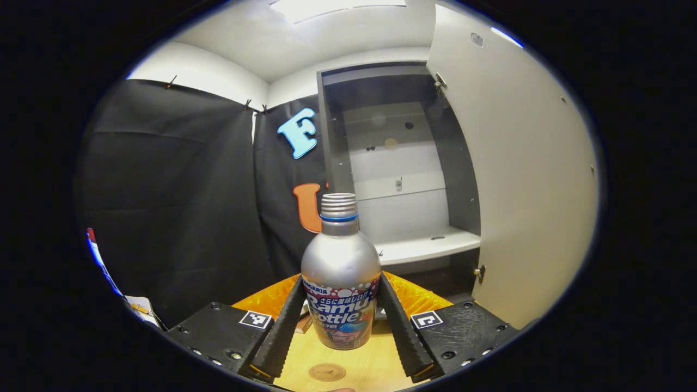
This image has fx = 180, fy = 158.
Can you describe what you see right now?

A silver bottle with a colourful label is between my gripper's two fingers, with black curtains, decorative letters and a cabinet in the background.

Need the farther of the surface at (377, 209) and the surface at (265, 283) from the camera. Use a full sentence.

Seen from the camera, of the surface at (377, 209) and the surface at (265, 283) the further one is the surface at (265, 283).

Compared with the white cabinet at (403, 179), is the surface at (472, 280) farther from the camera? (Y/N)

N

So how far is the surface at (377, 209) from the surface at (298, 238)? Use cm. Roughly is fine. Use a full sentence.

Measured point to point, the surface at (377, 209) and the surface at (298, 238) are 49 centimeters apart.

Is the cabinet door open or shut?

The cabinet door is open.

Let me check the distance from the white cabinet at (403, 179) to the surface at (401, 271). Use cm. Roughly is fine. Use a full sentence.

The segment joining the white cabinet at (403, 179) and the surface at (401, 271) has a length of 39 centimeters.

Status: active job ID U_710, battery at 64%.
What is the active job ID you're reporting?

U_710

